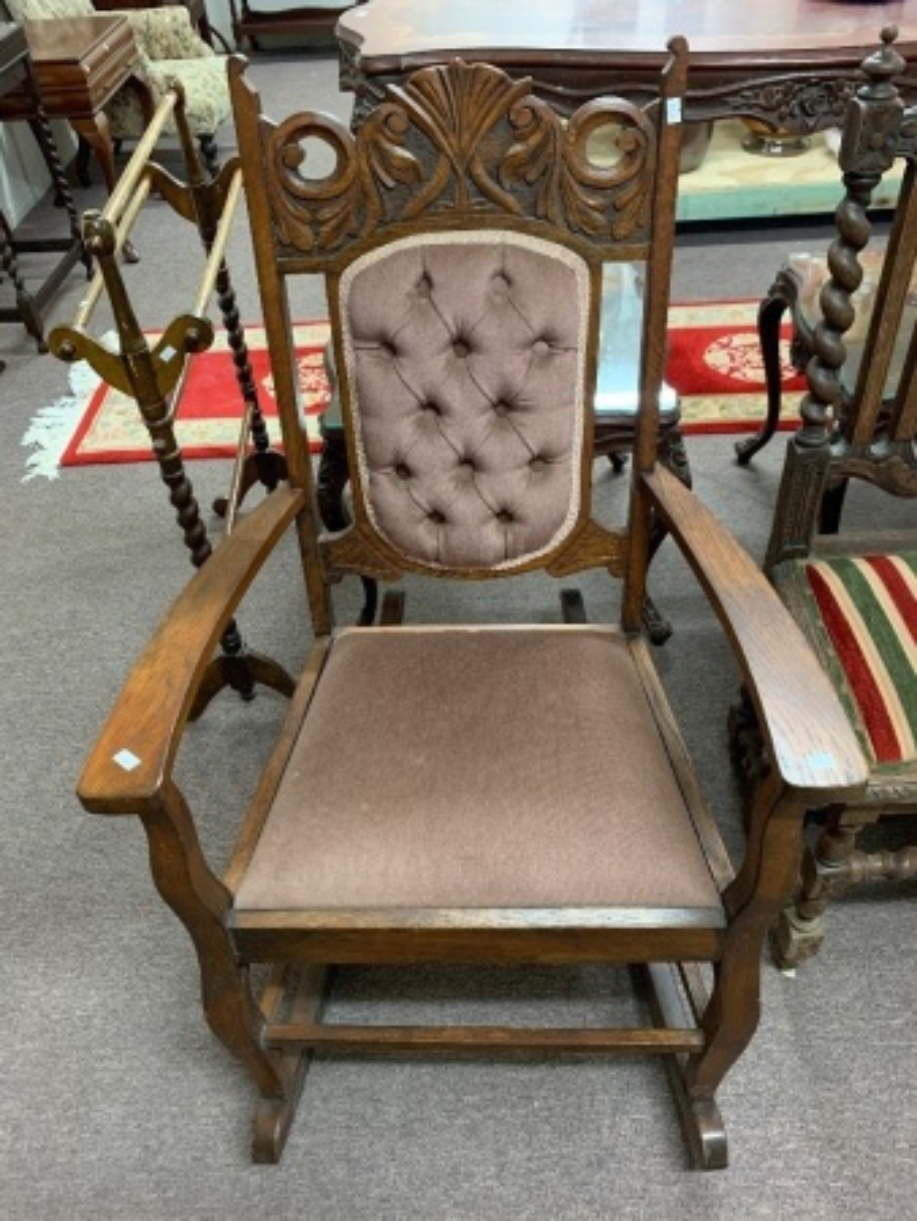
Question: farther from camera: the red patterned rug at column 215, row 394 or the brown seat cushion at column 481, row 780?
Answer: The red patterned rug.

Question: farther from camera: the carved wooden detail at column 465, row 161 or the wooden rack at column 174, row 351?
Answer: The wooden rack.

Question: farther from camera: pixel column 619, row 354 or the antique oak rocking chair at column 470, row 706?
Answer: Pixel column 619, row 354.

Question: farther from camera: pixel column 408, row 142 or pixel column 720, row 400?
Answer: Pixel column 720, row 400.

